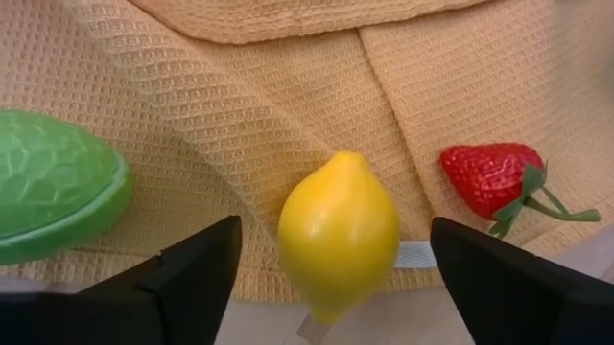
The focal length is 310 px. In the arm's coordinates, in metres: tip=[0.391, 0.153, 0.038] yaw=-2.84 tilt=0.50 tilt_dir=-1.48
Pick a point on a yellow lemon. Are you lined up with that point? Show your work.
Yellow lemon: pixel (338, 233)
Going straight down, the gripper lands at: (338, 230)
Gap right in the picture ≈ -0.001 m
Gap up in the picture ≈ -0.001 m
Picture right, in the arm's axes = (cos(yaw), sin(yaw)) = (cos(-2.84), sin(-2.84)) = (-0.955, -0.297)
Picture up, in the arm's axes = (-sin(yaw), cos(yaw)) = (0.297, -0.955)
Move = gap right × picture right + gap up × picture up = -0.001 × (-0.955, -0.297) + (-0.001) × (0.297, -0.955) = (0.001, 0.001) m
Goal = tip + move = (0.391, 0.153) + (0.001, 0.001) = (0.392, 0.154) m
Distance to move = √(0.001² + 0.001²) = 0.001 m
Lined up (within 0.02 m)? 0.001 < 0.02, so yes
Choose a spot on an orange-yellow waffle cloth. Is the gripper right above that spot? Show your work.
Orange-yellow waffle cloth: pixel (240, 114)
Going straight down, the gripper lands at: (338, 230)
Gap right in the picture ≈ -0.035 m
Gap up in the picture ≈ 0.040 m
Picture right, in the arm's axes = (cos(yaw), sin(yaw)) = (cos(-2.84), sin(-2.84)) = (-0.955, -0.297)
Picture up, in the arm's axes = (-sin(yaw), cos(yaw)) = (0.297, -0.955)
Move = gap right × picture right + gap up × picture up = -0.035 × (-0.955, -0.297) + 0.040 × (0.297, -0.955) = (0.045, -0.028) m
Goal = tip + move = (0.391, 0.153) + (0.045, -0.028) = (0.436, 0.125) m
Distance to move = √(0.045² + (-0.028)²) = 0.053 m
Lined up (within 0.02 m)? 0.053 ≥ 0.02, so no
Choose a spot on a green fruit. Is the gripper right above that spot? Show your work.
Green fruit: pixel (53, 195)
Going straight down, the gripper lands at: (338, 230)
Gap right in the picture ≈ -0.084 m
Gap up in the picture ≈ 0.010 m
Picture right, in the arm's axes = (cos(yaw), sin(yaw)) = (cos(-2.84), sin(-2.84)) = (-0.955, -0.297)
Picture up, in the arm's axes = (-sin(yaw), cos(yaw)) = (0.297, -0.955)
Move = gap right × picture right + gap up × picture up = -0.084 × (-0.955, -0.297) + 0.010 × (0.297, -0.955) = (0.083, 0.015) m
Goal = tip + move = (0.391, 0.153) + (0.083, 0.015) = (0.474, 0.168) m
Distance to move = √(0.083² + 0.015²) = 0.084 m
Lined up (within 0.02 m)? 0.084 ≥ 0.02, so no
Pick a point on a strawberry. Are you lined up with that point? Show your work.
Strawberry: pixel (494, 179)
Going straight down, the gripper lands at: (338, 230)
Gap right in the picture ≈ 0.060 m
Gap up in the picture ≈ 0.018 m
Picture right, in the arm's axes = (cos(yaw), sin(yaw)) = (cos(-2.84), sin(-2.84)) = (-0.955, -0.297)
Picture up, in the arm's axes = (-sin(yaw), cos(yaw)) = (0.297, -0.955)
Move = gap right × picture right + gap up × picture up = 0.060 × (-0.955, -0.297) + 0.018 × (0.297, -0.955) = (-0.052, -0.035) m
Goal = tip + move = (0.391, 0.153) + (-0.052, -0.035) = (0.339, 0.118) m
Distance to move = √((-0.052)² + (-0.035)²) = 0.063 m
Lined up (within 0.02 m)? 0.063 ≥ 0.02, so no
